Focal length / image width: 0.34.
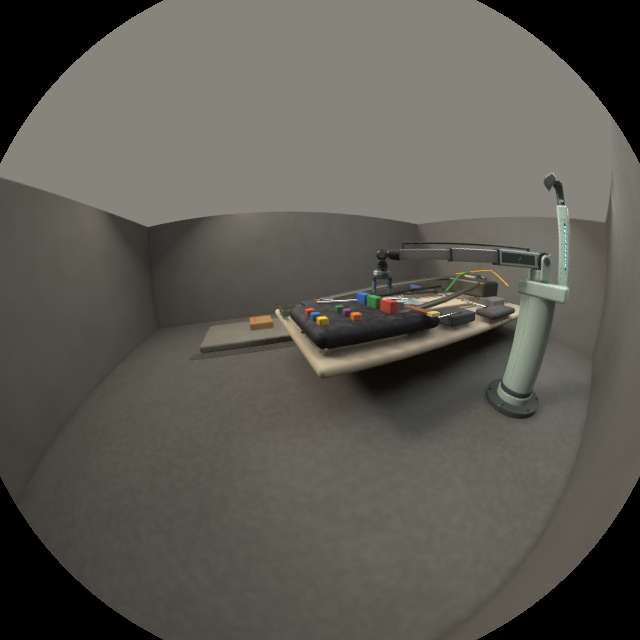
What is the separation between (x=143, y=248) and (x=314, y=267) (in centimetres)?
312.0

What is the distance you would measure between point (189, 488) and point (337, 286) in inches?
153.62

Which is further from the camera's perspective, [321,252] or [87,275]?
[321,252]

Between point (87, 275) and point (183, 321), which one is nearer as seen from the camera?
point (87, 275)

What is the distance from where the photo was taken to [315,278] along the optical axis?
3.956m

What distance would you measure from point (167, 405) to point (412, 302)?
237.4cm

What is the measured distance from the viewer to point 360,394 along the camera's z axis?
4.740ft

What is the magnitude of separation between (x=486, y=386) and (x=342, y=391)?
119.0 cm

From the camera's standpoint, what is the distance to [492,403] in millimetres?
1069

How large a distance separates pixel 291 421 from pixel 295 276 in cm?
298.8

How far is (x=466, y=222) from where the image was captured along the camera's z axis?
3189mm

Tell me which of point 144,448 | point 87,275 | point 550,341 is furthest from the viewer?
point 550,341

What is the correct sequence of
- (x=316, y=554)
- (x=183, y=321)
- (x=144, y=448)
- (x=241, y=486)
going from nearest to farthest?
(x=316, y=554), (x=241, y=486), (x=144, y=448), (x=183, y=321)

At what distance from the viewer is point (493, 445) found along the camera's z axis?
76.8 centimetres

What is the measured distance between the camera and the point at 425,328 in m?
1.257

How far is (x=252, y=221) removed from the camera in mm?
3306

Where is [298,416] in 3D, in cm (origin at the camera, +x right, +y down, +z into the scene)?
(-13.4, 60.1, 124.0)

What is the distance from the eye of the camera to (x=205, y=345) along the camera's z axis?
216.8 cm

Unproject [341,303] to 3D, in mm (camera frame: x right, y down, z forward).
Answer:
(166, -128, 1652)

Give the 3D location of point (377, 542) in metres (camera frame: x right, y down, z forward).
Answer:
(0.209, 0.809, 0.457)

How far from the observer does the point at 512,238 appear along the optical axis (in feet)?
7.737

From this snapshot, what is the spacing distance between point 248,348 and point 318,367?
5.069 ft

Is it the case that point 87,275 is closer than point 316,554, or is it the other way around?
point 316,554
